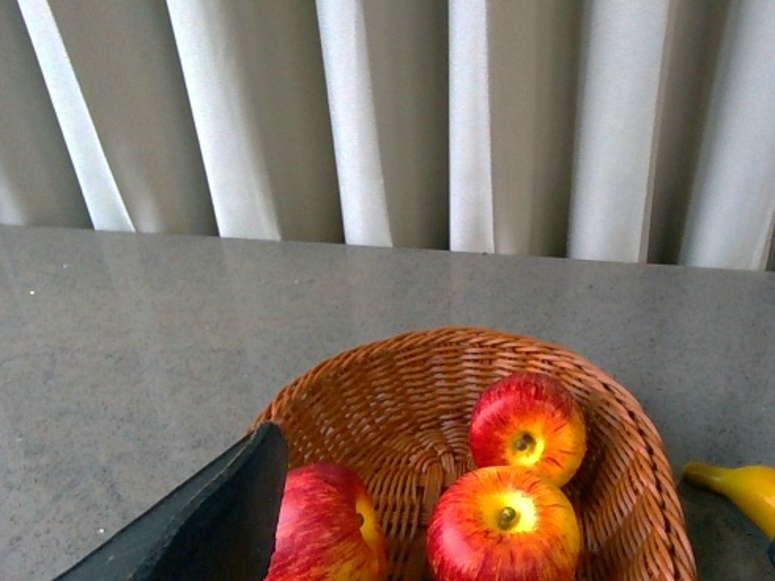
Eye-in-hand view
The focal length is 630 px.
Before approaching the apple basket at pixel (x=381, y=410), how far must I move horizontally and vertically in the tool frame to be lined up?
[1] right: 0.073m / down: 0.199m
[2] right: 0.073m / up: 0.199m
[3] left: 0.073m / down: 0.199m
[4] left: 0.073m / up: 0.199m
[3]
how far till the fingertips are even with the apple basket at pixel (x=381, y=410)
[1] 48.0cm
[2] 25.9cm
[2]
